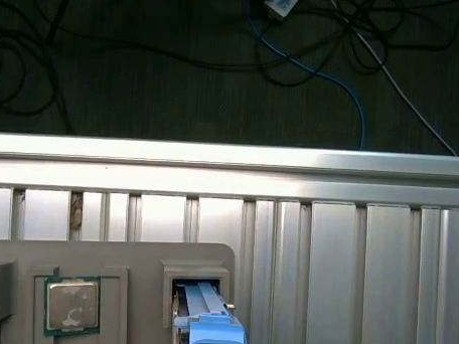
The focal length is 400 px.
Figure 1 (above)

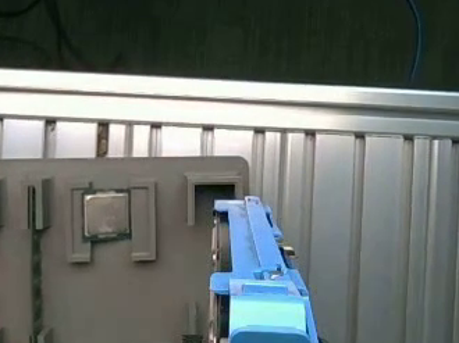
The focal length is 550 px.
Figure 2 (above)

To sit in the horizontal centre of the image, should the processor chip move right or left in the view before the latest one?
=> right
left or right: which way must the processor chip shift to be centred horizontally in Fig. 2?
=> right
